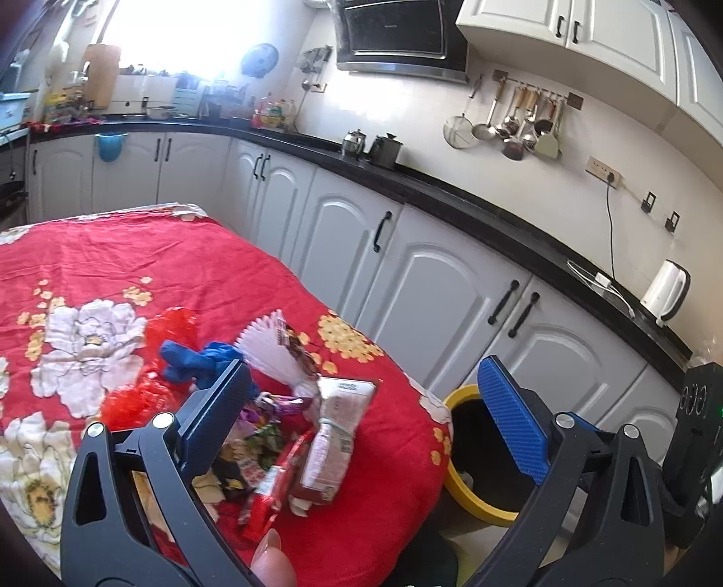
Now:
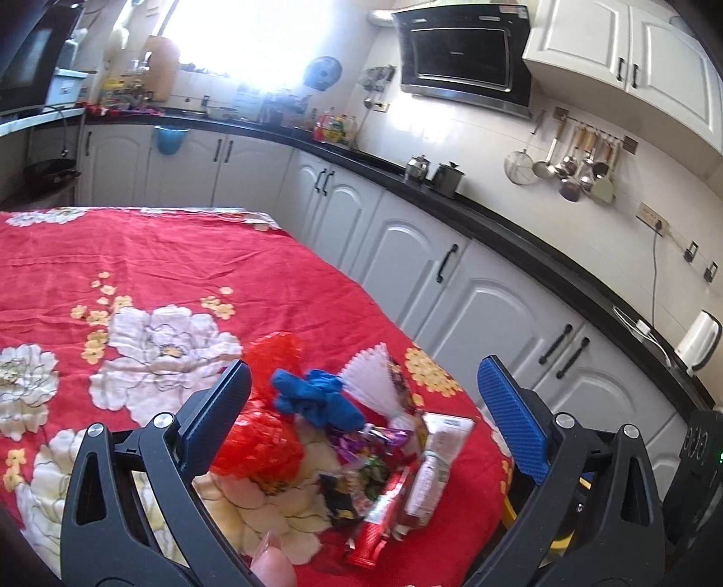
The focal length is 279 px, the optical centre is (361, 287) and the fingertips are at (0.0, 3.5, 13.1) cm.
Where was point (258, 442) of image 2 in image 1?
[144, 408]
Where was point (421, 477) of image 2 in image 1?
[316, 446]
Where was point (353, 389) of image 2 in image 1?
[251, 359]
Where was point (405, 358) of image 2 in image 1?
[318, 326]
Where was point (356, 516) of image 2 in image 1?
[246, 486]
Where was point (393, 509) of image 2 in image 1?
[283, 480]
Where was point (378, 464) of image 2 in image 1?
[273, 433]
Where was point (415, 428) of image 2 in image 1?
[315, 394]
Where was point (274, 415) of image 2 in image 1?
[164, 384]
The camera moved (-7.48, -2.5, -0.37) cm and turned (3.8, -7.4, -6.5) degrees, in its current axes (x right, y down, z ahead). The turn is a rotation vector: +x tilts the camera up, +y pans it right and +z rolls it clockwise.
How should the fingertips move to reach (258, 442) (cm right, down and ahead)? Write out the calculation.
Match in image 1: (144, 408)
Lens distortion: too large to triangulate
Depth ≈ 15.3 cm
Right of the camera ≈ -6.7 cm
Down from the camera ≈ 10.1 cm
Offset = (right, down, depth) - fingertips = (-6.7, 10.1, 15.3) - (0.0, 3.5, 13.1) = (-6.7, 6.6, 2.2) cm
Is that point where the fingertips would close? no
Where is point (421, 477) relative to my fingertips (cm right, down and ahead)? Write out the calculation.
Match in image 1: (316, 446)
Lens distortion: too large to triangulate
Depth ≈ 18.6 cm
Right of the camera ≈ 5.0 cm
Down from the camera ≈ 15.6 cm
Offset = (right, down, depth) - fingertips = (5.0, 15.6, 18.6) - (0.0, 3.5, 13.1) = (5.0, 12.1, 5.5) cm
Is that point where the fingertips would close? no
